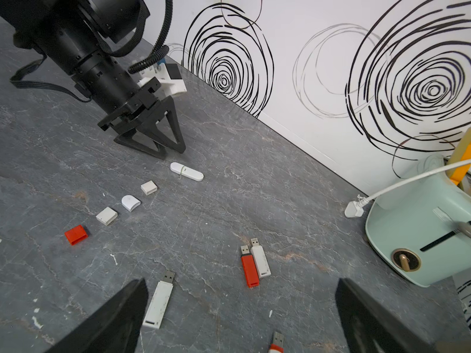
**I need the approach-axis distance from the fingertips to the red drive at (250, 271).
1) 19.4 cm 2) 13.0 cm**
2)

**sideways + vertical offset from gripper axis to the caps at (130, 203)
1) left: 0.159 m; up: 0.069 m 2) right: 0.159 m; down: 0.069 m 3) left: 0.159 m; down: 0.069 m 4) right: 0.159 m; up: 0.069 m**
3)

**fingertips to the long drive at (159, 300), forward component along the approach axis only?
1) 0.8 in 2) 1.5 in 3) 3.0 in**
3)

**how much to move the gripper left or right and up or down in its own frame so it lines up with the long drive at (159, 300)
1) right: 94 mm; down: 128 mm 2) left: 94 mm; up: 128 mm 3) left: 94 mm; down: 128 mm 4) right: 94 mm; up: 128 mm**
3)

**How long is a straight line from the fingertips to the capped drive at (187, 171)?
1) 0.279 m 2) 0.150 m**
1)

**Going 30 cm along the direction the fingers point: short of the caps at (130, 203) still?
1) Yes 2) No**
2)

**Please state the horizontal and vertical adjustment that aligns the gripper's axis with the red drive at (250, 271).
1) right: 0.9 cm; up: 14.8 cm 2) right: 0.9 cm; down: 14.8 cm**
2)

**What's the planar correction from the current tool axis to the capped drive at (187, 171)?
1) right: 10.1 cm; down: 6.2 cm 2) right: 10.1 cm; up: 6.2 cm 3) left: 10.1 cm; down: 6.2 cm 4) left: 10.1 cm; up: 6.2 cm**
3)

